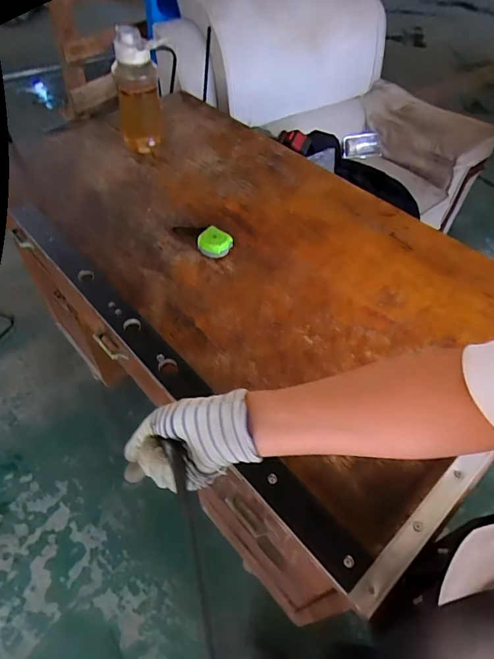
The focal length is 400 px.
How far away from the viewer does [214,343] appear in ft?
2.069

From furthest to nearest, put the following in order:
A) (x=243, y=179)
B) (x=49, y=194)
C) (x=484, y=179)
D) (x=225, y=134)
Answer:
(x=484, y=179), (x=225, y=134), (x=243, y=179), (x=49, y=194)

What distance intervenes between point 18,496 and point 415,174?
1.887 m

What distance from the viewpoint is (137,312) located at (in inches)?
25.62

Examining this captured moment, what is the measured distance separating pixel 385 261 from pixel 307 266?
154mm

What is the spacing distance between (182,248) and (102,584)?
927 millimetres

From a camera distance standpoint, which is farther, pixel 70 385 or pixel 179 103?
pixel 70 385

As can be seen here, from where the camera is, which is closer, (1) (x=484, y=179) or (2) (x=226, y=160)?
(2) (x=226, y=160)

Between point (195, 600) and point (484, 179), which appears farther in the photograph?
point (484, 179)

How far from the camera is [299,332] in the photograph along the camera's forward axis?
65.3 centimetres

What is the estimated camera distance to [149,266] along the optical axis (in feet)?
2.413

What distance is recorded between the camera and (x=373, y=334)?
0.650m

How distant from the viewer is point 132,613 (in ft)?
3.406

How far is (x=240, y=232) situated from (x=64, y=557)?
997mm

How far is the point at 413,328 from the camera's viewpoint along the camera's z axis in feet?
2.183

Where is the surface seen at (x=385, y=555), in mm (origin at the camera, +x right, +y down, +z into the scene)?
(154, 252, 448)

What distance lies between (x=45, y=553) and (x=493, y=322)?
1226mm

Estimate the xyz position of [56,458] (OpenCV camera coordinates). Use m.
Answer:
(-0.610, 0.412, 1.289)

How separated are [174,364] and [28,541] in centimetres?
89.7

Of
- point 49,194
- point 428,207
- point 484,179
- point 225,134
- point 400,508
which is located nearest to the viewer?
point 400,508

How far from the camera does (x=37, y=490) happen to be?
121.8 cm

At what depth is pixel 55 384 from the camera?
143.2 centimetres

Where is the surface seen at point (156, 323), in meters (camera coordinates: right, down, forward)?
(-0.146, -0.009, 0.652)
